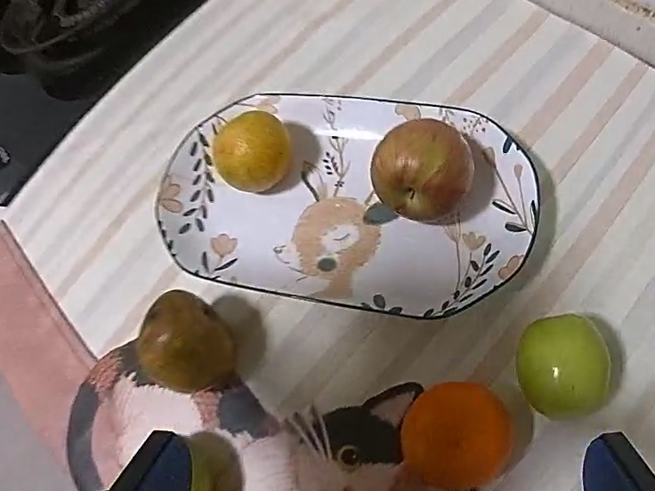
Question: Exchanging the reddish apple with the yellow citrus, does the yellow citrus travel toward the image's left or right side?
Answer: Right.

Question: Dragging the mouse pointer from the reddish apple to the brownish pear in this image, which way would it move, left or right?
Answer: Left.

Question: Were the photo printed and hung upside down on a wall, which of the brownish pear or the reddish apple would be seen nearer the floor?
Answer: The reddish apple.

